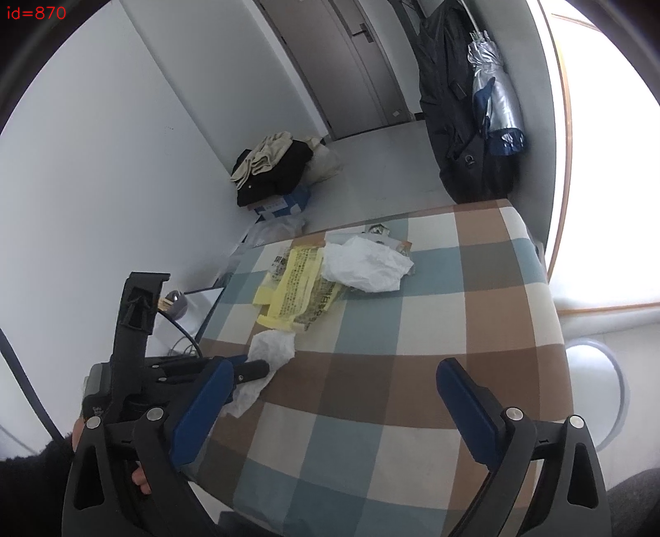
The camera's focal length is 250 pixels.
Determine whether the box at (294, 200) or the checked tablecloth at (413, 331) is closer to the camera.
the checked tablecloth

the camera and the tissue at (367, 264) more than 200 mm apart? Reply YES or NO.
YES

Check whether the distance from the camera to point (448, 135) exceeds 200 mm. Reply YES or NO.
YES

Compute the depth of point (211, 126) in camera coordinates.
1155 mm

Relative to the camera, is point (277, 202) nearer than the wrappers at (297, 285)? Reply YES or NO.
NO

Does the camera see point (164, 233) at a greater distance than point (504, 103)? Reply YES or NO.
YES

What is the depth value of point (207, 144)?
1128 mm

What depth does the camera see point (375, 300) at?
268 mm

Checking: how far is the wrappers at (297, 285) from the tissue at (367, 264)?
92 mm

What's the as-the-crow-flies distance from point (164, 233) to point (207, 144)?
578 mm

